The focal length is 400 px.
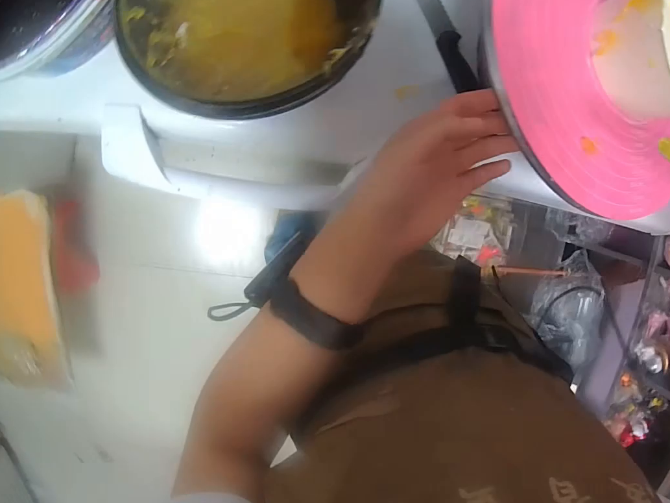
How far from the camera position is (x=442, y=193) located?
28.6 cm

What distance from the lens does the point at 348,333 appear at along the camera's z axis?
27.6cm

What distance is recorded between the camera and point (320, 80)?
20.9 centimetres

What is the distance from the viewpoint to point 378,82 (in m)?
0.354

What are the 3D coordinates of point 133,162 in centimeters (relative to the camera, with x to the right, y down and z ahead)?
(-19.2, -8.3, 33.6)

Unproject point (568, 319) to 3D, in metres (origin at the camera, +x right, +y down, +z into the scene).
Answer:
(0.671, 0.201, 1.001)

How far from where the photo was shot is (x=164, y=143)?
373 millimetres

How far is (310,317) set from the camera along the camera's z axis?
0.274 meters

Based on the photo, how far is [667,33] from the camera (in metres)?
0.167

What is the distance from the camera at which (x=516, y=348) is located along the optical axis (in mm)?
316

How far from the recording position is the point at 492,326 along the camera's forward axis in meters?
0.343
